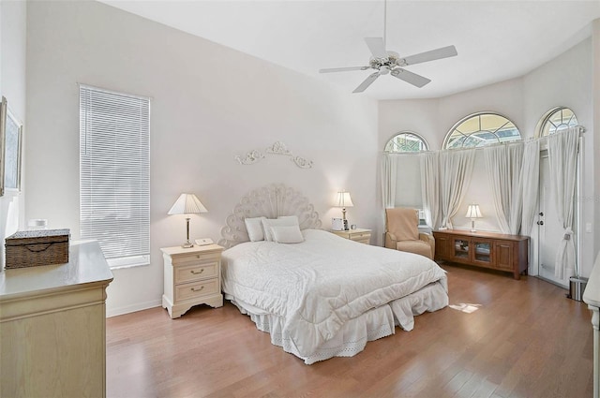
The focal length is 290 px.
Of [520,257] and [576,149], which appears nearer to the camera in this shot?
[576,149]

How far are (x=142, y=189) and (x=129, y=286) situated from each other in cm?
111

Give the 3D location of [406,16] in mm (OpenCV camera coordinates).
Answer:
(1178, -2024, 3227)

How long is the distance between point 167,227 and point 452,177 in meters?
5.19

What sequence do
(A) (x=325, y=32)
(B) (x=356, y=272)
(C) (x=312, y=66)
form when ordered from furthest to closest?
(C) (x=312, y=66)
(A) (x=325, y=32)
(B) (x=356, y=272)

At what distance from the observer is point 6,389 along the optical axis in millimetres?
1047

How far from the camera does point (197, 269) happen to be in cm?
332

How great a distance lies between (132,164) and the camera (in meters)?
3.33

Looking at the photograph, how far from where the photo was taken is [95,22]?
309 cm

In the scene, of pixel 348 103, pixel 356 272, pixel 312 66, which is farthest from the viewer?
pixel 348 103

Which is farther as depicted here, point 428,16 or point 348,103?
point 348,103

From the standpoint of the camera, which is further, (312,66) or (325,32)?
(312,66)

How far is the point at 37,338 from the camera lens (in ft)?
3.64

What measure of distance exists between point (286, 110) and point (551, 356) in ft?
13.9

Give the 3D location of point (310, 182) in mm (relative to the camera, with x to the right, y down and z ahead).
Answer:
(186, -291, 5023)

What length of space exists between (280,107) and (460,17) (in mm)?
2568

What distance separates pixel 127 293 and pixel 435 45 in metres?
4.87

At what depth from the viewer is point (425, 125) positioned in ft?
20.0

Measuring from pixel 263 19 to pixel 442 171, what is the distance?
14.7ft

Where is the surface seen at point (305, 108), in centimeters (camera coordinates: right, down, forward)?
(9, -154, 493)

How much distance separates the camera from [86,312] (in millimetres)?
1205

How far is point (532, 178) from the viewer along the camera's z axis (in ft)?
15.2

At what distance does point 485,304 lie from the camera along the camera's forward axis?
3566 millimetres
